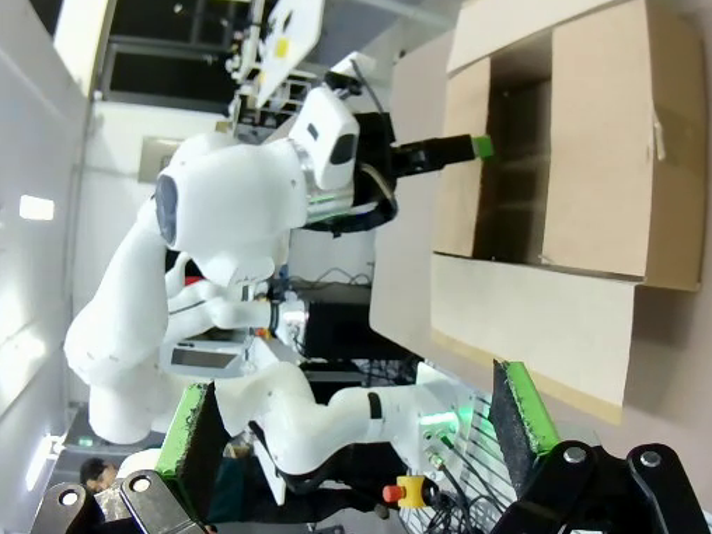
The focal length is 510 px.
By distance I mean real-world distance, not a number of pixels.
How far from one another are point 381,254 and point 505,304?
1.891 feet

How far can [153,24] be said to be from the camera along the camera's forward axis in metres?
5.21

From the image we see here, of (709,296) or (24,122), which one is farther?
(24,122)

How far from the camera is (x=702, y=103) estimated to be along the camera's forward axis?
0.38 m

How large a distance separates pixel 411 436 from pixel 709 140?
0.76 m

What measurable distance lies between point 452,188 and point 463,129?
0.253 feet

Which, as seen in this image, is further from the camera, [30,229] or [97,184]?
[97,184]

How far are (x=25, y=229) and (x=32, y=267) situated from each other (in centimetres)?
40.8

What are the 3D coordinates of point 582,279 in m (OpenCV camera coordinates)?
(0.200, 0.011, 0.422)

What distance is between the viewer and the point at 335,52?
393.1 cm

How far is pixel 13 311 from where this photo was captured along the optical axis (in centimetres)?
329.8

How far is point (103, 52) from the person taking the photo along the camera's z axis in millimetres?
5098

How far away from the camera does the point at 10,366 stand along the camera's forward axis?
126.42 inches

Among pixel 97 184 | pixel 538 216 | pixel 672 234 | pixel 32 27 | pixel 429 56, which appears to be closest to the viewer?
pixel 672 234

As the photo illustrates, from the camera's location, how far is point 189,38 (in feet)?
17.80

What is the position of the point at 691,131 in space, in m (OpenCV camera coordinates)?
(0.302, -0.121, 0.379)

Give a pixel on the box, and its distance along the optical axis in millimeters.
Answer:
[585,159], 424 millimeters

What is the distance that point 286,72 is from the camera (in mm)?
2152
